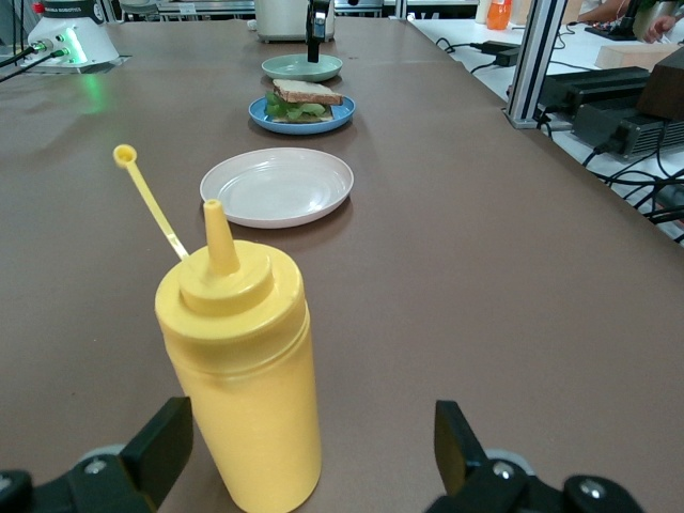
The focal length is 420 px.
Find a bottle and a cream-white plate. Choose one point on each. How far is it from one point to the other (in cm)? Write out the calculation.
Bottle: pixel (231, 309), depth ~ 15.5 cm
Cream-white plate: pixel (274, 187), depth ~ 56.1 cm
Offset in the image plane ~ 12.7 cm
Depth offset = 56.1 - 15.5 = 40.6 cm
Distance = sqrt(offset in the image plane**2 + depth offset**2) = sqrt(12.7**2 + 40.6**2) = 42.5 cm
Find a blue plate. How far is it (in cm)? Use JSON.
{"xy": [343, 111], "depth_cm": 78.7}
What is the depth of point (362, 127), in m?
0.75
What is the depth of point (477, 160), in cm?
64.2
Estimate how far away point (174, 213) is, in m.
0.52
